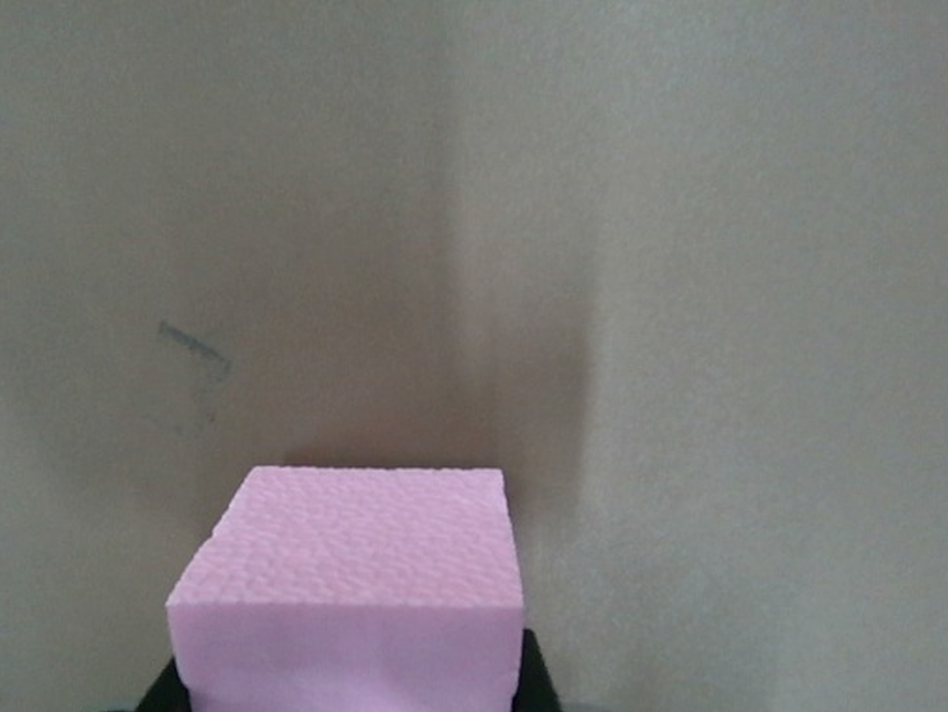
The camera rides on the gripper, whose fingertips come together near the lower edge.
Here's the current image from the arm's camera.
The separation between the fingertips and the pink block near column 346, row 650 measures 2.0 in.
